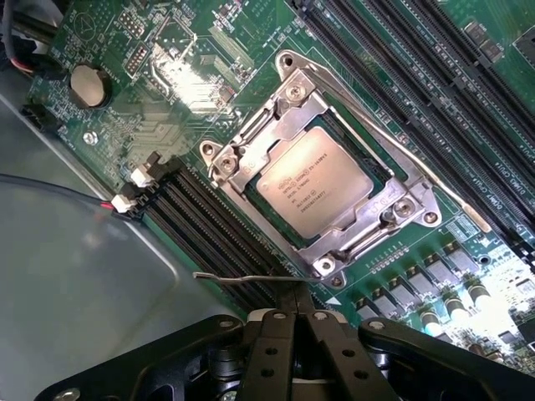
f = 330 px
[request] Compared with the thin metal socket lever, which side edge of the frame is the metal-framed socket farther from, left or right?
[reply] Left
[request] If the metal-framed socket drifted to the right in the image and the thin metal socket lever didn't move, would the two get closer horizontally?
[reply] No
